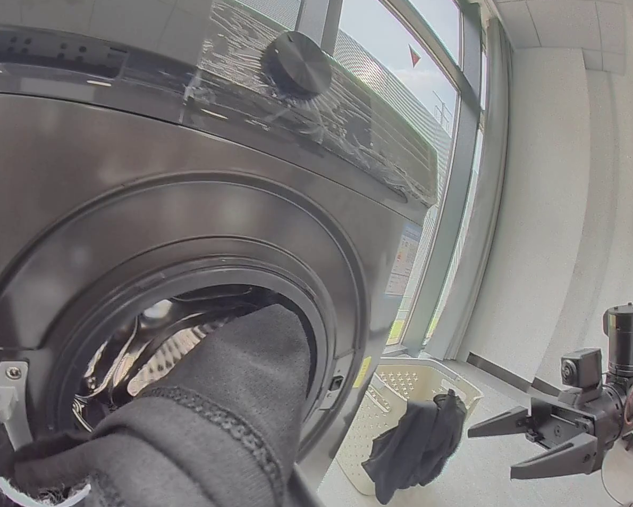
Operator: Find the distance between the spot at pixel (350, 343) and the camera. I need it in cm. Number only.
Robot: 37.7
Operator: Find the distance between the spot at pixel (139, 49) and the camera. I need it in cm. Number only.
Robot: 12.7
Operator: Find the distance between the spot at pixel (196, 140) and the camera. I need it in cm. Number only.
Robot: 17.4
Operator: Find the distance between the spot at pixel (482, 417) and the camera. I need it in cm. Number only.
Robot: 130.5
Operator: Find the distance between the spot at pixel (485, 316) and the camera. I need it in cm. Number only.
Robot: 207.7
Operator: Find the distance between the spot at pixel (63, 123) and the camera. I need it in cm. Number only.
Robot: 11.3
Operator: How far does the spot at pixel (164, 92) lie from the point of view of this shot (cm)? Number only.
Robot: 15.0
